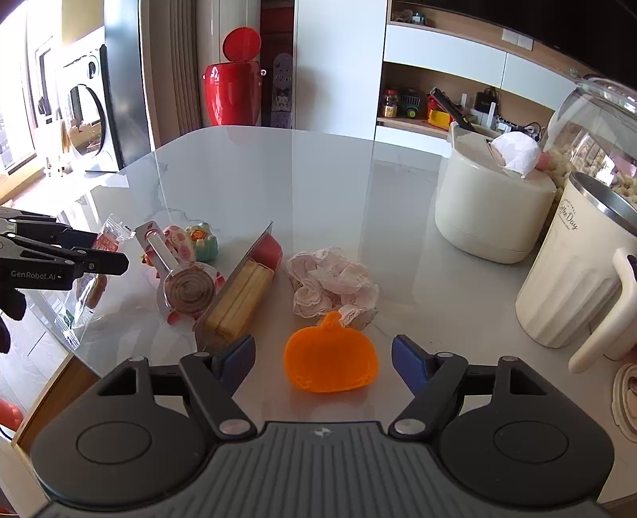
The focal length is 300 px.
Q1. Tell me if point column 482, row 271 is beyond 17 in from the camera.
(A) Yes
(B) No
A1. B

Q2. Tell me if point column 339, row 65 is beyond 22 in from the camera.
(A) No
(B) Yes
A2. B

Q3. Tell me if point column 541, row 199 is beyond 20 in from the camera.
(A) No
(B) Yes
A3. A

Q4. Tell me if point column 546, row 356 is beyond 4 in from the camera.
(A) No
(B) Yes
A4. B

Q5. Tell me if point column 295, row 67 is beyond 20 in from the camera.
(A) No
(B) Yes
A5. B

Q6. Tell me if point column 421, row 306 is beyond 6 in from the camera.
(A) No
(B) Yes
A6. B

